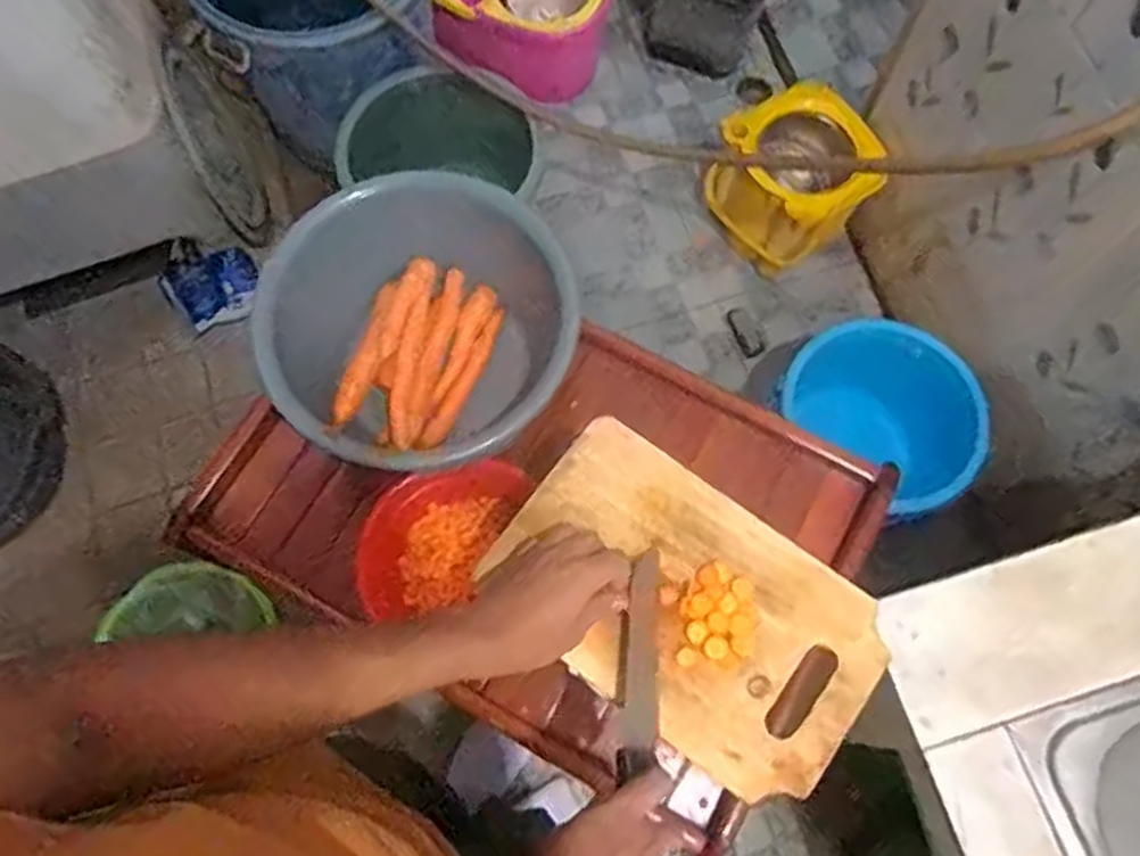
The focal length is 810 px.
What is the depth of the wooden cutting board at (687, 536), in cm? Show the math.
Edge pixels: (529, 496), (848, 732)
Physical size ~ 30.9 cm
Size in the image = sqrt((848 - 529)**2 + (732 - 496)**2) = 397 px
Distance from the camera = focal length * physical size / size in the image = 810 * 30.9 / 397 = 63.0 cm
